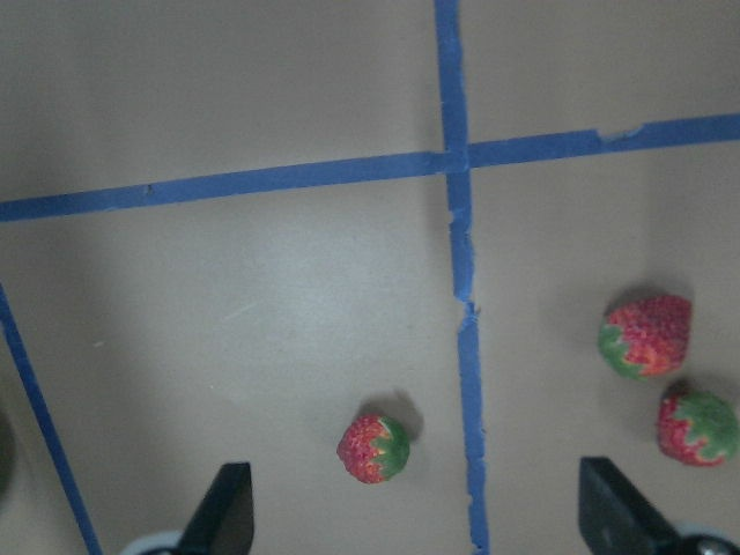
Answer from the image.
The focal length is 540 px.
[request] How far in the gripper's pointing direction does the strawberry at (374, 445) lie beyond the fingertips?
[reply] 0.081 m
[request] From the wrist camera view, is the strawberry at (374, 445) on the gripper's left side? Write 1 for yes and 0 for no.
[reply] 1
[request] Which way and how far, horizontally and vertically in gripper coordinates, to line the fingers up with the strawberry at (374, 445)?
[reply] left: 0.012 m, then down: 0.026 m
